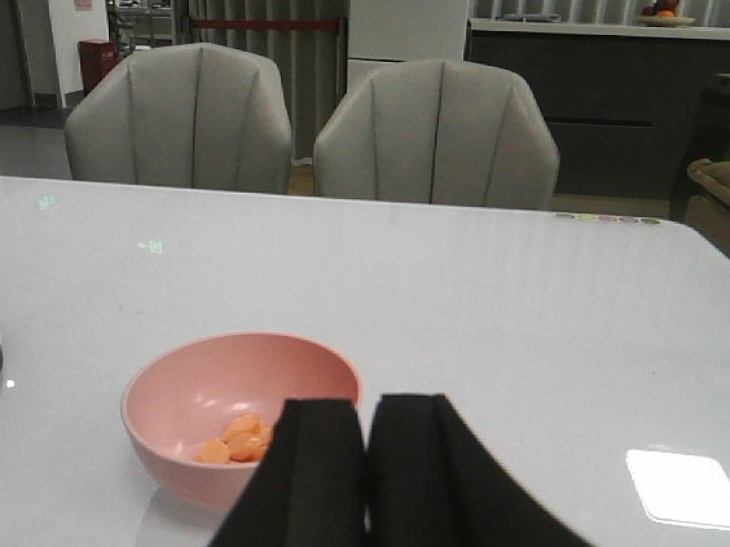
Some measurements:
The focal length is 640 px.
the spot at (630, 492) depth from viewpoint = 394 millimetres
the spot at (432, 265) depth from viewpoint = 713 millimetres
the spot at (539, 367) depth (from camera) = 523 millimetres
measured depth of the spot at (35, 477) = 378 millimetres
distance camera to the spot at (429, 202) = 1375 millimetres
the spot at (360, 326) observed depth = 574 millimetres
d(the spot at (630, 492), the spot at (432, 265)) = 359 millimetres
